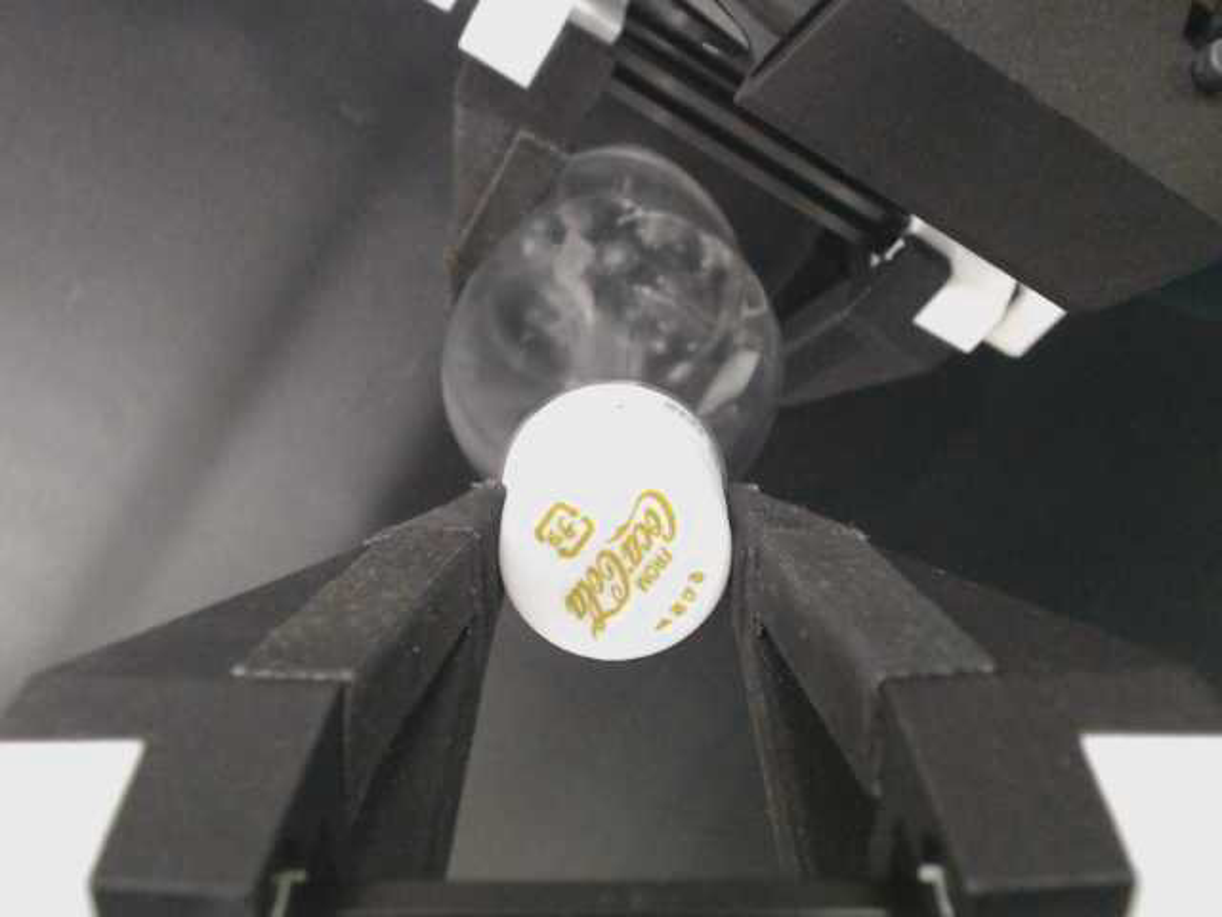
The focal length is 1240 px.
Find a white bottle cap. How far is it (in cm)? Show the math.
Location: (615, 520)
Opposite edges: (614, 383), (614, 660)
Span in pixels = 660 − 383 = 277 px
True span ≈ 3.5 cm
Depth = focal length × true span ÷ span in pixels = 1240 × 3.5 ÷ 277 = 15.7 cm
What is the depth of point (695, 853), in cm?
41.6
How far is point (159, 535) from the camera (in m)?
0.377
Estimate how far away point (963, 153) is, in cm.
15.2
